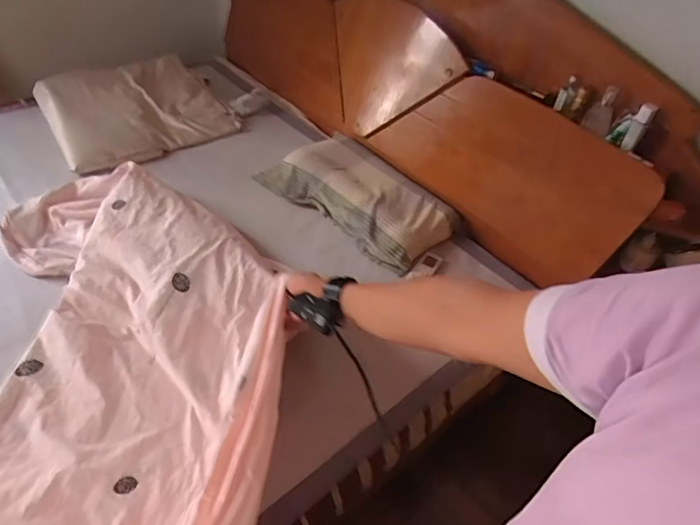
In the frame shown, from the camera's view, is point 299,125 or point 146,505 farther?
point 299,125

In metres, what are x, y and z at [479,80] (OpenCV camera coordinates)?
(0.394, -0.551, 1.478)

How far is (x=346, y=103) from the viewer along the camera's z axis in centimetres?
245.9

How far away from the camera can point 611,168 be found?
124.6cm

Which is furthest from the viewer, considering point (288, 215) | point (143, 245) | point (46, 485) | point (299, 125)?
point (299, 125)

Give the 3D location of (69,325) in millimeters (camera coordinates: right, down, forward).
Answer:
(-636, 143, 1107)

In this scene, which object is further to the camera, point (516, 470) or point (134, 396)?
point (516, 470)

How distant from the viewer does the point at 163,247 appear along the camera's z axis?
4.213ft

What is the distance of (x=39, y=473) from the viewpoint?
86.7 cm

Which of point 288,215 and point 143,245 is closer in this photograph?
point 143,245

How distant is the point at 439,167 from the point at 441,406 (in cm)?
78.6

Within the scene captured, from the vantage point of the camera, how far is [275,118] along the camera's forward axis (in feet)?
6.81

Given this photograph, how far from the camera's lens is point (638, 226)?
49.61 inches

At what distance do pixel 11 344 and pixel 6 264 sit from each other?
0.24 meters

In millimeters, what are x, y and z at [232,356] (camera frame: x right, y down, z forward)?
(-264, 211, 1095)

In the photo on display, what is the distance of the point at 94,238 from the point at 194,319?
426mm

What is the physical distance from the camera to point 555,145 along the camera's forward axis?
1332mm

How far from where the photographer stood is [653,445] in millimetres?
215

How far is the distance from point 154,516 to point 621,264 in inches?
50.20

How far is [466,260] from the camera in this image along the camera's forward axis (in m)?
1.39

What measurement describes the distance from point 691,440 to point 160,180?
157.3cm

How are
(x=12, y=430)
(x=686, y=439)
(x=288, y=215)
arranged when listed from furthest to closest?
(x=288, y=215), (x=12, y=430), (x=686, y=439)

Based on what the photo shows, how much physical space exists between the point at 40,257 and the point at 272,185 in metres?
0.73
